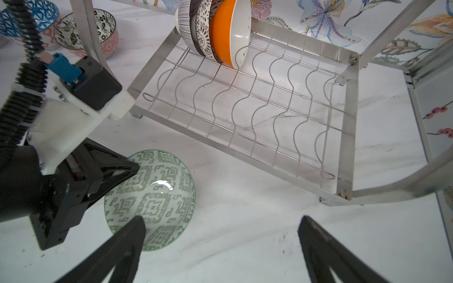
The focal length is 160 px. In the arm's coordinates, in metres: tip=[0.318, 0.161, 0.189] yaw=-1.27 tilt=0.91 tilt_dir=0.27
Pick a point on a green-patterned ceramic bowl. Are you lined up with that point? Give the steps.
Green-patterned ceramic bowl: at (156, 195)
Going straight down, the gripper lands at: (214, 217)
Offset right in the picture ~ -0.089 m
Offset up in the picture ~ 0.029 m
Picture right, in the arm's axes = (cos(yaw), sin(yaw)) = (cos(-1.27), sin(-1.27)) = (0.296, -0.955)
Picture up, in the arm's axes = (-sin(yaw), cos(yaw)) = (0.955, 0.296)
Move = offset right * picture right + offset up * picture up = -0.089 * (0.296, -0.955) + 0.029 * (0.955, 0.296) = (0.001, 0.094) m
New position = tip + move = (0.318, 0.161) + (0.001, 0.094) = (0.319, 0.255) m
Length of the move = sqrt(0.001**2 + 0.094**2) = 0.094 m
Lined up (within 0.02 m)? 0.094 >= 0.02, so no
